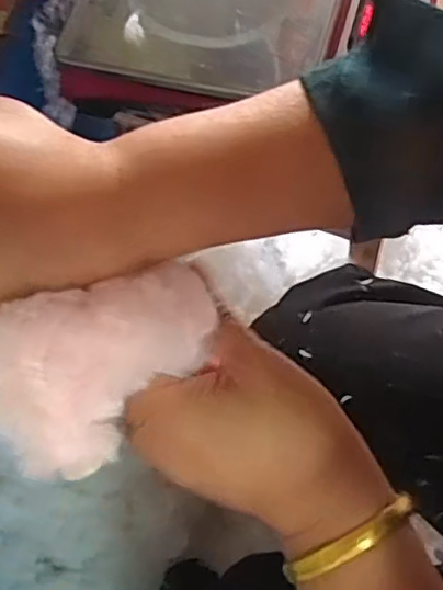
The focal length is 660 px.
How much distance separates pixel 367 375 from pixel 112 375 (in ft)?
0.743

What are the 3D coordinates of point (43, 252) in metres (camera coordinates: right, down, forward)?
(-0.063, -0.016, 0.247)

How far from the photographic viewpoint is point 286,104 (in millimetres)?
263

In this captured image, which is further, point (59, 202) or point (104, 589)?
point (104, 589)

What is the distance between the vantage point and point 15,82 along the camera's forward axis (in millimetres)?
599

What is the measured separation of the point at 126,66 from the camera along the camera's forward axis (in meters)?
0.560

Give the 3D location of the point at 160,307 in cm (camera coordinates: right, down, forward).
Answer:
(-2.2, 0.4, 25.5)

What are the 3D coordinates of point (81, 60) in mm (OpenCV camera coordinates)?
(-116, -200, 569)

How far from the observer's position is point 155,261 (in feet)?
0.860

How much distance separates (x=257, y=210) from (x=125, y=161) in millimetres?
55

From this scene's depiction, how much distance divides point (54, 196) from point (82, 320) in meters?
0.046

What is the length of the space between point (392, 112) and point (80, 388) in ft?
0.524

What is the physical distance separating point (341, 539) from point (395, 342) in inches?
7.59

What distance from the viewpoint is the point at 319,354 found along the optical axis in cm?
43.7

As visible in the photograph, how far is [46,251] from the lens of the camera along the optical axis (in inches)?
9.73

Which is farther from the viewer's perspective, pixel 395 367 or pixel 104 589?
pixel 104 589

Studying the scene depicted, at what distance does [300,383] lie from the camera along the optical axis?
282 millimetres

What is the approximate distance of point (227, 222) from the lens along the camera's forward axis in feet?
0.866

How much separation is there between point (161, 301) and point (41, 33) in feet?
1.348

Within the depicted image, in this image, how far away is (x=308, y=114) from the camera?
25.9cm

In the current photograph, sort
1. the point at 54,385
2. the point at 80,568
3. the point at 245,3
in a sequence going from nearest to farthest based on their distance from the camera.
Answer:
the point at 54,385, the point at 245,3, the point at 80,568

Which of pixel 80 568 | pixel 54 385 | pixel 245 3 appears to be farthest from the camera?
pixel 80 568

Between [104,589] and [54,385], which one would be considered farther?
[104,589]
